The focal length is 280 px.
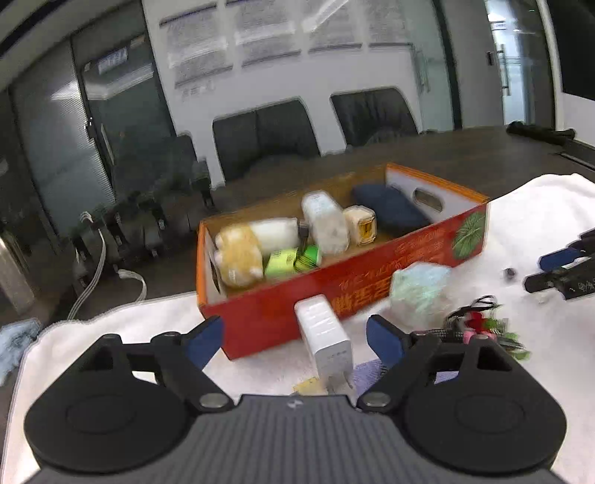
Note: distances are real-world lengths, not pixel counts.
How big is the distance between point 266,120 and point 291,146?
0.587ft

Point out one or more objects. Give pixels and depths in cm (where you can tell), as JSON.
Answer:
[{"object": "white plastic bottle", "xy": [325, 222], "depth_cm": 35.3}, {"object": "dark blue soft pouch", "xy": [387, 207], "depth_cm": 37.3}, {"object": "white fluffy towel", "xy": [539, 209]}, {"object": "small cream cube-shaped pack", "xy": [361, 223], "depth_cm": 36.2}, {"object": "crumpled pale green plastic bag", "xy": [418, 290], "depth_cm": 21.1}, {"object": "white rectangular charger", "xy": [325, 335], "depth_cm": 19.5}]

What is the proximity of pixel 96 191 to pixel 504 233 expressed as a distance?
339.4cm

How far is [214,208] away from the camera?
1.702 feet

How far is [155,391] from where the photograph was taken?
0.188 ft

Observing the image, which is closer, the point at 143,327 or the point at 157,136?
the point at 143,327

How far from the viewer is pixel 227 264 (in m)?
0.326

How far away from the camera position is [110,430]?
40 millimetres

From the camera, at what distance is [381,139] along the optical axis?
1.447 meters

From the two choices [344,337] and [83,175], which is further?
[83,175]

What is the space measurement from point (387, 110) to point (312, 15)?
170.3cm

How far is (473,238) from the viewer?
0.274 meters

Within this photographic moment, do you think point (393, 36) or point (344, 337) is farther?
point (393, 36)

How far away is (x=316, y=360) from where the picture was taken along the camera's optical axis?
0.188 m

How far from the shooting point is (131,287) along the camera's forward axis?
0.432 m

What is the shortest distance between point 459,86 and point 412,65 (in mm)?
755

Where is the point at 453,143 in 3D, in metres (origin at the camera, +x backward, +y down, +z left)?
(-0.739, -0.341, -0.504)

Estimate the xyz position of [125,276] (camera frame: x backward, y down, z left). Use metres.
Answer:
(-0.466, 0.050, 0.331)
